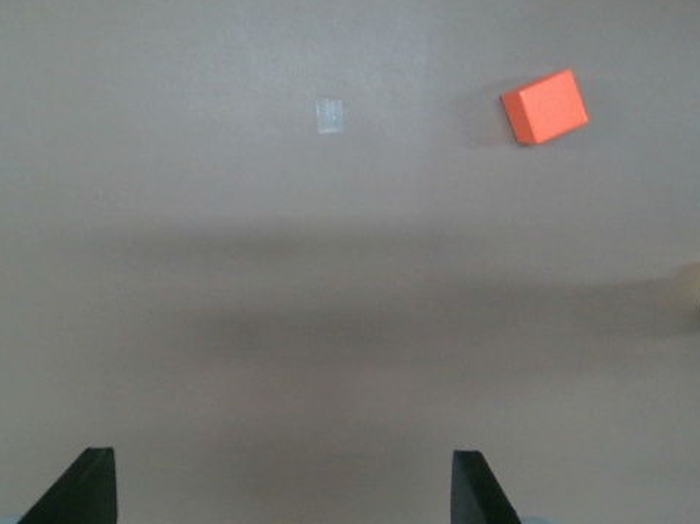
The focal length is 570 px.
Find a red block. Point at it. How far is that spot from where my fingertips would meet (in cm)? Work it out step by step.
Where the fingertips would meet: pixel (285, 463), depth ≈ 16.4 cm
Red block: pixel (544, 108), depth ≈ 49.5 cm
Ahead = object depth − fingertip depth = 49.5 − 16.4 = 33.1 cm
Right of the fingertips ≈ 20.4 cm
Down from the fingertips ≈ -18.4 cm
Total distance = √(ahead² + right² + down²) = √(33.1² + 20.4² + (-18.4)²) = 43.0 cm
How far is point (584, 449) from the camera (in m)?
0.60
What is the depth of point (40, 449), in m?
0.59
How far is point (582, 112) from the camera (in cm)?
49.7
